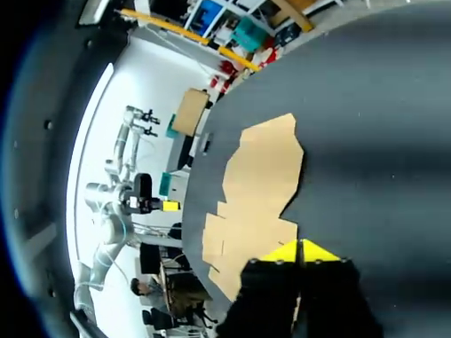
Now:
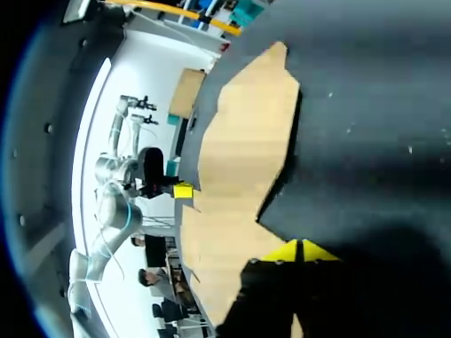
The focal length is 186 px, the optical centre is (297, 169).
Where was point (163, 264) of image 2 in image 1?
[158, 272]
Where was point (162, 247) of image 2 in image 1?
[157, 258]
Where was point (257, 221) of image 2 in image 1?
[280, 218]
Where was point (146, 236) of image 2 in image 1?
[143, 245]
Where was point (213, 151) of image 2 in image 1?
[239, 175]
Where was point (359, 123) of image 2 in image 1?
[328, 174]
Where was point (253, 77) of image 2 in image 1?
[272, 132]
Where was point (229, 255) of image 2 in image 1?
[257, 240]
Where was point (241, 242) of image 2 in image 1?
[267, 230]
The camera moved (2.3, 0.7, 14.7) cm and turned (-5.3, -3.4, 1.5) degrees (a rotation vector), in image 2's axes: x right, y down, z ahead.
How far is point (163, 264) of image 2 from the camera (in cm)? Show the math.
Same point in image 1: (158, 272)
Lens distortion: too large to triangulate
Estimated depth ~ 143.7 cm
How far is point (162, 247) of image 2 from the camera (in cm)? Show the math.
Same point in image 1: (157, 258)
Lens distortion: too large to triangulate
Estimated depth ~ 148.7 cm
